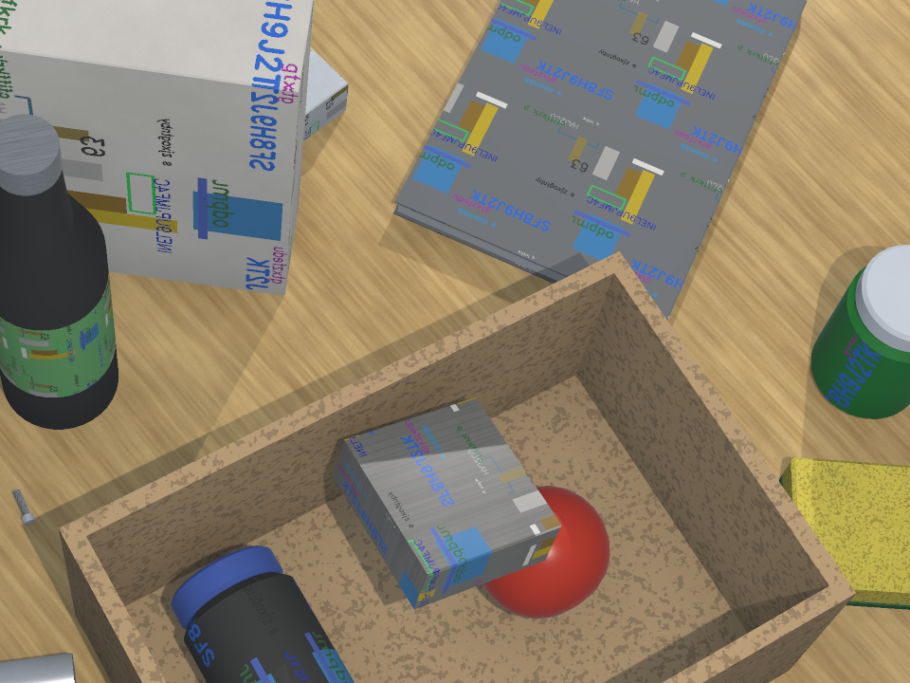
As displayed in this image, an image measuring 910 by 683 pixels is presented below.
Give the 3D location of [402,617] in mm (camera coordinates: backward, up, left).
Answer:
(-1014, -138, 26)

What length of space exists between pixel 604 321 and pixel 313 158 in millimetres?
212

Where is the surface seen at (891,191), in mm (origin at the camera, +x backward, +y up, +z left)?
(-1161, 86, -251)

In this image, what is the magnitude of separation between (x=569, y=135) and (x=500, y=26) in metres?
0.081

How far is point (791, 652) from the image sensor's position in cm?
97.2

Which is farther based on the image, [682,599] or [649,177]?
[649,177]

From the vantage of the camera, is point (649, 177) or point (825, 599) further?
point (649, 177)

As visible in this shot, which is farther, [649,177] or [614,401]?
[649,177]

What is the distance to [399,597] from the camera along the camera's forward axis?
101.8cm

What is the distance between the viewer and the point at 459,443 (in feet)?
3.151

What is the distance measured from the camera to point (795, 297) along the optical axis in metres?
1.123

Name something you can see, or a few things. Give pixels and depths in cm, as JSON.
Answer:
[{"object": "bolt", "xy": [24, 508], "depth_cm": 101.6}, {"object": "bottle", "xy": [51, 286], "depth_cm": 91.1}]

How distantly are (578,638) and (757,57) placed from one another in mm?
370

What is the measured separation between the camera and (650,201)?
3.689 feet

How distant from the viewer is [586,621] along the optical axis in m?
1.023

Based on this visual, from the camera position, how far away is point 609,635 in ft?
3.351

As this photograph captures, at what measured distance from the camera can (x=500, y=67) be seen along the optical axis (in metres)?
1.153

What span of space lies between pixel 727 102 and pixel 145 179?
0.355 metres
